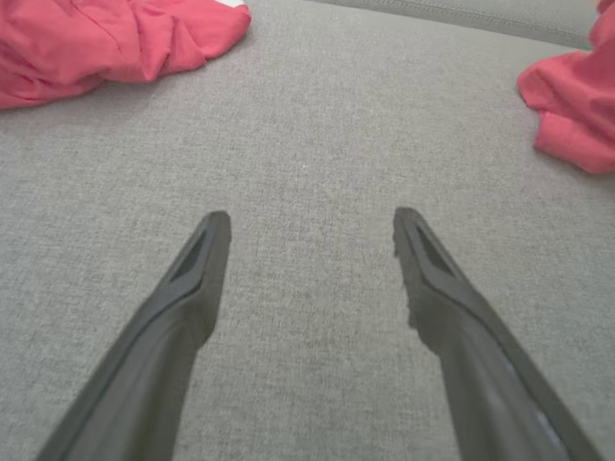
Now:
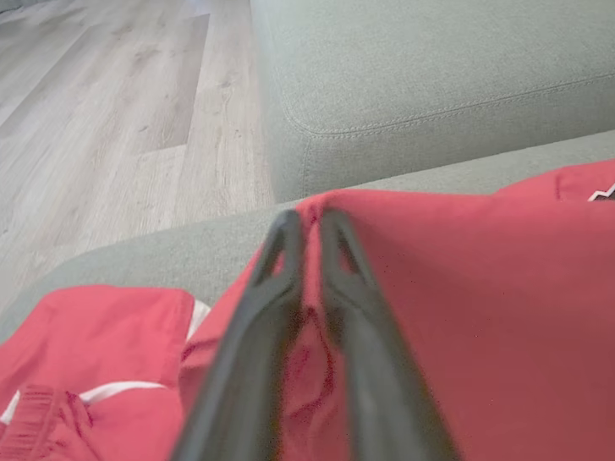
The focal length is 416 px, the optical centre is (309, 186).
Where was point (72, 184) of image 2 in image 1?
hidden
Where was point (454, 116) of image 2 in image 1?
[426, 9]
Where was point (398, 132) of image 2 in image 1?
[381, 4]
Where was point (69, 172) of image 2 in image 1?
out of view
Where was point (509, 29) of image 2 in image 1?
out of view
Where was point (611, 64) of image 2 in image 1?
[549, 20]
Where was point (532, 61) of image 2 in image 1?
out of view
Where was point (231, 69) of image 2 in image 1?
out of view
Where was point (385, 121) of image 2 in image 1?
out of view
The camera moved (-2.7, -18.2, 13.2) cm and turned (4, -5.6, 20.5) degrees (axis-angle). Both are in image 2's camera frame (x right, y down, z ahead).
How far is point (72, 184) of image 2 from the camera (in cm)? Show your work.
Match in image 1: hidden, so can't triangulate
Estimated depth: about 107.8 cm
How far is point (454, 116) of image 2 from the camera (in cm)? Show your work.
Match in image 1: (426, 9)
Lens distortion: small
Without the rotation = (426, 9) rotated by (-4, 5.6, -20.5) degrees = (401, 2)
Parallax in y = 2 - 116 = -114 px
Pixels from centre = 2 - 186 = -184 px
Depth = (focal length * move down - pixels from centre * move ahead) / parallax = (416 * (-18.2) - (-184) * 13.2) / (-114) = (-7571.2 - (-2428.8)) / (-114) = -5142.4 / (-114) = 45.1 cm
